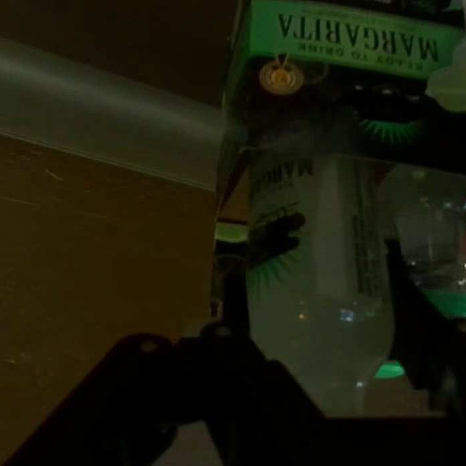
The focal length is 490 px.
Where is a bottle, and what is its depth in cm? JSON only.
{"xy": [321, 316], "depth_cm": 14.8}
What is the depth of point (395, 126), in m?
0.18
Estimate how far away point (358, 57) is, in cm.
18.9
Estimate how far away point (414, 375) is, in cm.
14.0
